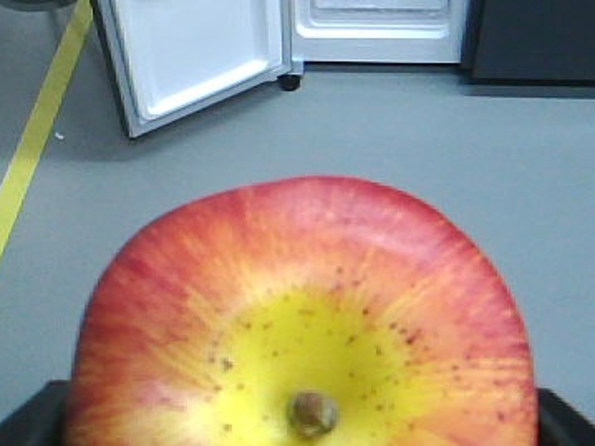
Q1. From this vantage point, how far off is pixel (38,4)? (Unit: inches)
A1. About 80.3 in.

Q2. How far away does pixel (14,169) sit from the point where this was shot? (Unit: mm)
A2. Roughly 1639 mm from the viewpoint.

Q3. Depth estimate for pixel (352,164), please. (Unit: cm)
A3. 163.1 cm.

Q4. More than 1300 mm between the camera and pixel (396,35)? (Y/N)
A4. Y.

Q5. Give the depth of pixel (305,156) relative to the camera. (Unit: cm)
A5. Roughly 164.1 cm from the viewpoint.

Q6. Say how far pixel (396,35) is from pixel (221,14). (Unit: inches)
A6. It comes to 16.4 in.

